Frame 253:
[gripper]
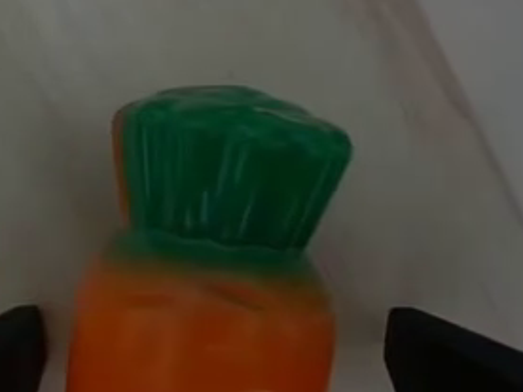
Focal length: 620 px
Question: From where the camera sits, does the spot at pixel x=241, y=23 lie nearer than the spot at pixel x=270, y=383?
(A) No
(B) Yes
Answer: A

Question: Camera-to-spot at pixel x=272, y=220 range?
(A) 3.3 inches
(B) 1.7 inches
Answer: A

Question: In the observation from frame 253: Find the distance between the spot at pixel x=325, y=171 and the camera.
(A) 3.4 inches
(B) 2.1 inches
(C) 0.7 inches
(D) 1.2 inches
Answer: A

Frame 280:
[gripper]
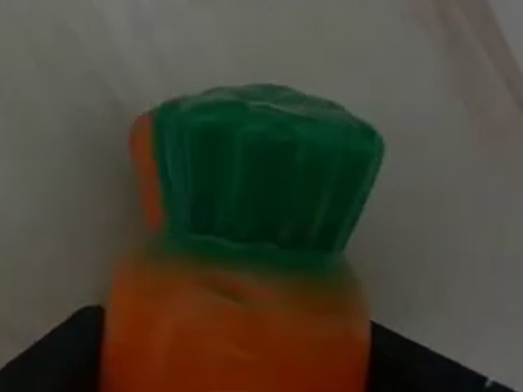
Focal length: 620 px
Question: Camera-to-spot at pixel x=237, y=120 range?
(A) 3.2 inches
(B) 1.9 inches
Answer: A

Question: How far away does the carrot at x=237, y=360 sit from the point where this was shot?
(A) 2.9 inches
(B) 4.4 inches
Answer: A

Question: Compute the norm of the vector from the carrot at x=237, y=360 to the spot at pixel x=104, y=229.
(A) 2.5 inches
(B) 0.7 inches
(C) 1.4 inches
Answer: C

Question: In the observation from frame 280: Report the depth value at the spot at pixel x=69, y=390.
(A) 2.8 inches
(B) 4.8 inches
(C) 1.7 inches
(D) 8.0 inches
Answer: A

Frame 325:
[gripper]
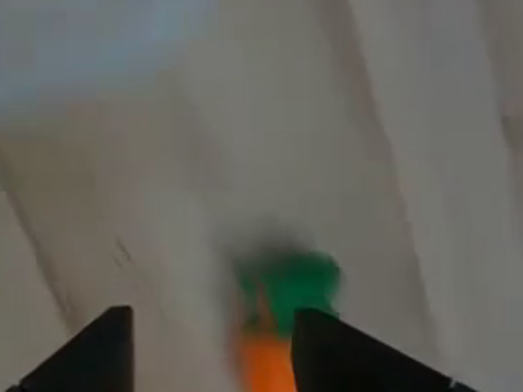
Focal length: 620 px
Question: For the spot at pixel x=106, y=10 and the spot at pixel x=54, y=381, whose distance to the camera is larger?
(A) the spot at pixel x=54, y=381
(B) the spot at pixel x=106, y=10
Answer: B

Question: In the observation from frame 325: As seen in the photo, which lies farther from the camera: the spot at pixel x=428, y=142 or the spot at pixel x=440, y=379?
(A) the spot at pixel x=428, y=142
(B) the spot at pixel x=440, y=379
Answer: A

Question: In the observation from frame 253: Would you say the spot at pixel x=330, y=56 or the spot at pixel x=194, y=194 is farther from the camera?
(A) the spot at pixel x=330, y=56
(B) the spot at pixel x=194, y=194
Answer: A

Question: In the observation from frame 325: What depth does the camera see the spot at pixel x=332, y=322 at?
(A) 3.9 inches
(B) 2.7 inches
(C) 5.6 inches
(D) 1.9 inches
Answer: A

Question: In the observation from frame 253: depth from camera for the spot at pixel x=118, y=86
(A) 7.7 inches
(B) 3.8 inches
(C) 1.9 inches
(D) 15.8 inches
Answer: B

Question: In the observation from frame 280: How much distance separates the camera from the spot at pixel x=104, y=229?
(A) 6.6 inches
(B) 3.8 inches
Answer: B

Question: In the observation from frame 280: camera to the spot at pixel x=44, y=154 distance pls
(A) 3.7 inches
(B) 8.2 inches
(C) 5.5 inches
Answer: A

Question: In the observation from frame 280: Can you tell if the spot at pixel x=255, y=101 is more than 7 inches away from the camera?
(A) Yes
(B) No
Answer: B

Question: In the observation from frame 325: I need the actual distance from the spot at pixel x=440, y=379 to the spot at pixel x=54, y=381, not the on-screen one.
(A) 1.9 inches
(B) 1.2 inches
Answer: A

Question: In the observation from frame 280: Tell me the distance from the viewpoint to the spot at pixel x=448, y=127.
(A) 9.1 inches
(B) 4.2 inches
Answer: B

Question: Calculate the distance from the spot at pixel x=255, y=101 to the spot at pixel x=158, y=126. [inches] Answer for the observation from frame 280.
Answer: 0.5 inches

